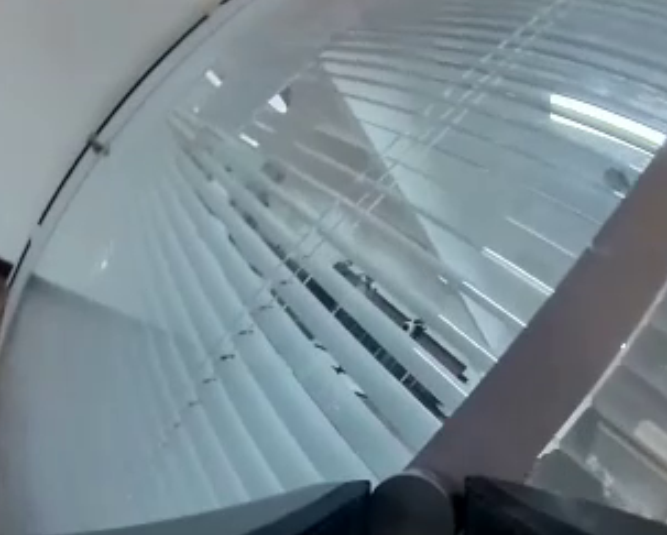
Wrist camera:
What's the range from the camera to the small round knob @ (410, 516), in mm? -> around 67 millimeters
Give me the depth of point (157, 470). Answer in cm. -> around 21.3 centimeters
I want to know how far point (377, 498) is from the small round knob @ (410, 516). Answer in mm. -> around 10 millimeters
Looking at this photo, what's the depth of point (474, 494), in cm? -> around 5.7 centimeters
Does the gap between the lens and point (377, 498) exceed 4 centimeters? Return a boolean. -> true
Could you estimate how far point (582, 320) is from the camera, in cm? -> around 7.3 centimeters
